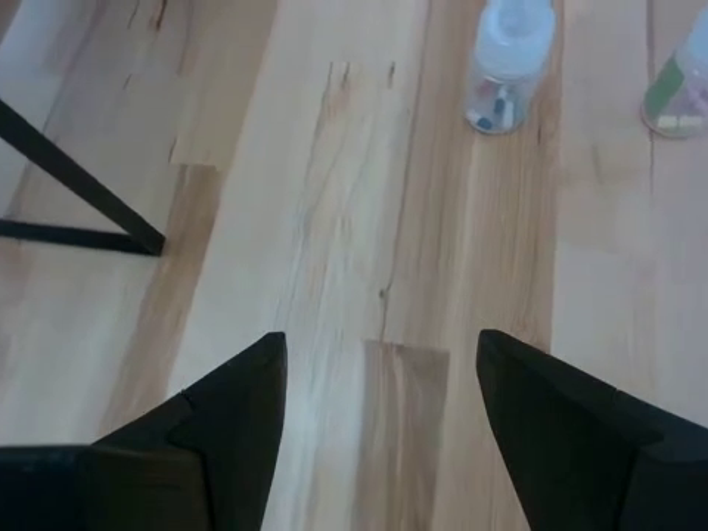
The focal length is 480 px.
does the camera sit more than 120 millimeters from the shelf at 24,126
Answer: Yes.
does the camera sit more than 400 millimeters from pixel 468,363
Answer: No.
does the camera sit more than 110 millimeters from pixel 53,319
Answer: Yes.
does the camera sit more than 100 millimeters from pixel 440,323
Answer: Yes.
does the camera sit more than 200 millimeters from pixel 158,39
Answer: Yes.
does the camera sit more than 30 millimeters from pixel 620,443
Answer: Yes.
